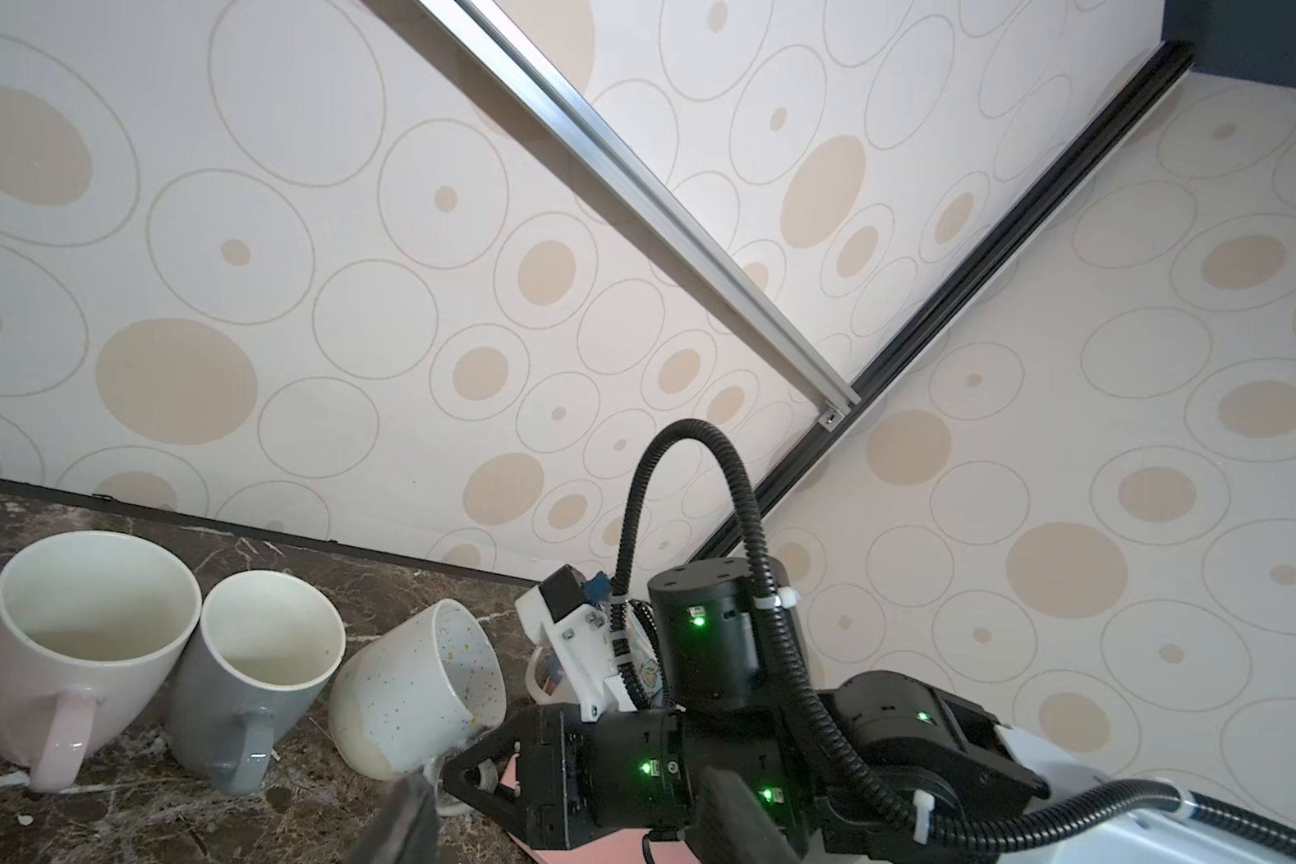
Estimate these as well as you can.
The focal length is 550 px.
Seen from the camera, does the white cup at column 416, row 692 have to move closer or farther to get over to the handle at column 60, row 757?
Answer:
closer
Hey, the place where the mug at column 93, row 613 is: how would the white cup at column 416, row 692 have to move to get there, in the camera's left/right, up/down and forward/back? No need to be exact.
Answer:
left by 7 inches / up by 2 inches / back by 2 inches
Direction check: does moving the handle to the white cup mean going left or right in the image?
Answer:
right
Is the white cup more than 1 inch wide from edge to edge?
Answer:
yes
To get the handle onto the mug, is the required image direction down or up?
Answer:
up
